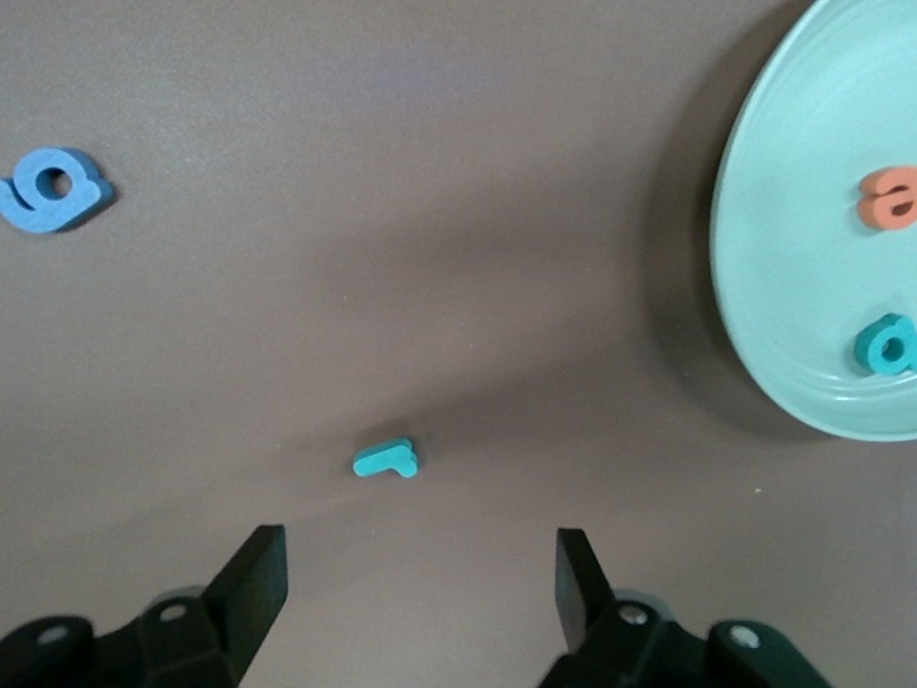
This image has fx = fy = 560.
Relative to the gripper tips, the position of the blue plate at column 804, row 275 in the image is higher.
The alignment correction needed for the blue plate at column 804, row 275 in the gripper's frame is 16 cm to the right and 8 cm up.
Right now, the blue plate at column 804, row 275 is 19 cm from the gripper tips.
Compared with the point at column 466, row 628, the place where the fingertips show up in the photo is higher.
